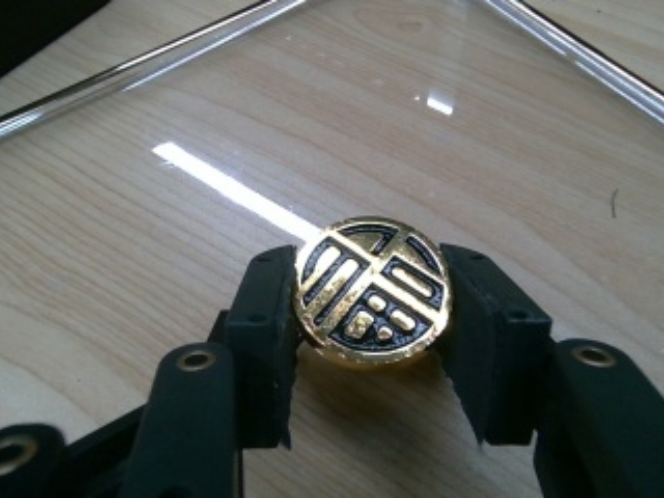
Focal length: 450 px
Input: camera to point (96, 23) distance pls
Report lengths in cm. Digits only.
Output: 17.9
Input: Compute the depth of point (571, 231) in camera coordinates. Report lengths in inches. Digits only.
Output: 5.1
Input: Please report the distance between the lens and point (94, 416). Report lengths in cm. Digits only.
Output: 10.6
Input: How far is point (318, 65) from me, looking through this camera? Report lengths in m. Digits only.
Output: 0.166
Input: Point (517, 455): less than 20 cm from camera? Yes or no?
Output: Yes.
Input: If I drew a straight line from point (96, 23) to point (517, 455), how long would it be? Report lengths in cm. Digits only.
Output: 20.9
